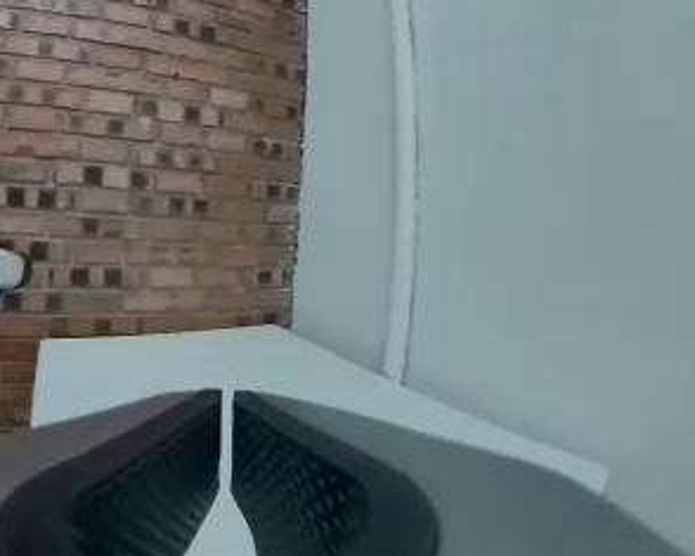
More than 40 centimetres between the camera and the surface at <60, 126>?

yes

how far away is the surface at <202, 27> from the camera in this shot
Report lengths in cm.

73.7 centimetres

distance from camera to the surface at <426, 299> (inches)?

27.8 inches

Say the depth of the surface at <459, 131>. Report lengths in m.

0.621 metres

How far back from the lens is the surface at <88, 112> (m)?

0.604 metres

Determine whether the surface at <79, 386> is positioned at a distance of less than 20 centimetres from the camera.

no

